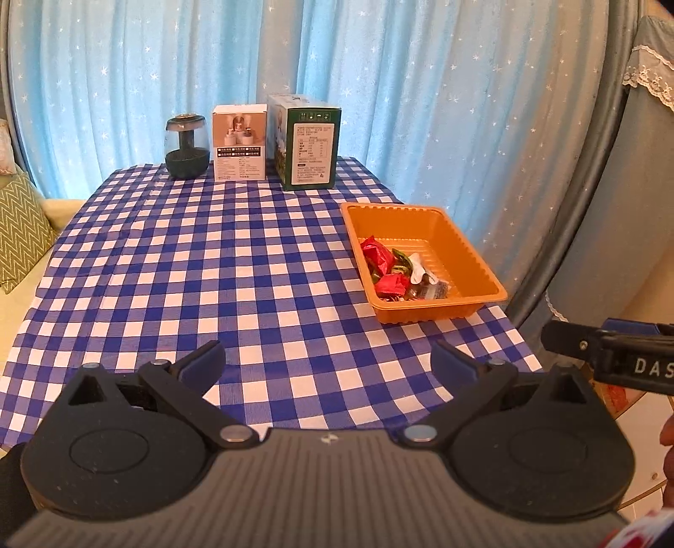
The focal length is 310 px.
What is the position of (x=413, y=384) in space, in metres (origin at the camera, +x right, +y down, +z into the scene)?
(0.106, 0.147, 0.365)

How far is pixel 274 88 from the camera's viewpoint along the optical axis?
83.0 centimetres

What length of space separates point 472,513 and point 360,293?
0.458 metres

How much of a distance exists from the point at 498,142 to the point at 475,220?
0.363m

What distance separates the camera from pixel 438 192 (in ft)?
3.630

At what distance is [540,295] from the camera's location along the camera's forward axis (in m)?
1.254

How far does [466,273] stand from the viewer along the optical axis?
0.502m

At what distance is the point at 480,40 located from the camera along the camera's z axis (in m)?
0.742

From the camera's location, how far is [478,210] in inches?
47.47

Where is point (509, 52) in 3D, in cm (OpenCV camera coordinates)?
(62.9, -74.3, 76.6)

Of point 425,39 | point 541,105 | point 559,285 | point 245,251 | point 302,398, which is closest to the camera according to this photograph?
point 302,398

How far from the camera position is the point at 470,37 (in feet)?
2.435

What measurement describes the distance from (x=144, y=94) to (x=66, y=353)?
3.193 feet

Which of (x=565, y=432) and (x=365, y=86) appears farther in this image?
(x=365, y=86)

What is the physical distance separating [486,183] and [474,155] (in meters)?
0.157

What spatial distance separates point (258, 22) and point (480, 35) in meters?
0.728

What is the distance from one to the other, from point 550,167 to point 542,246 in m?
0.363

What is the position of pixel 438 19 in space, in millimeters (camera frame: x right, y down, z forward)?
(349, -785, 725)

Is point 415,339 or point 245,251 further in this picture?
point 245,251

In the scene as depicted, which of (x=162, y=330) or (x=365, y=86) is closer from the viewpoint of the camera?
(x=162, y=330)

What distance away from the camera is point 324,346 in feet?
1.325

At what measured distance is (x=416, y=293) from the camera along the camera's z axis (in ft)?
1.558

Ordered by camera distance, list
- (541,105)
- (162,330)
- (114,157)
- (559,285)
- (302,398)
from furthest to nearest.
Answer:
(559,285) → (114,157) → (541,105) → (162,330) → (302,398)
